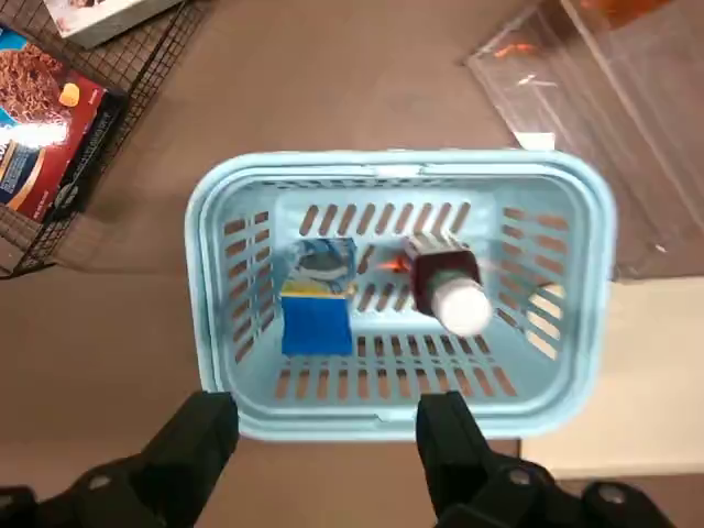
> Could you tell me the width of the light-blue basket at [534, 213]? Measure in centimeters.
Approx. 31.9 centimeters.
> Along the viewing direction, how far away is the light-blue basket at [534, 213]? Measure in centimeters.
Approx. 39.7 centimeters.
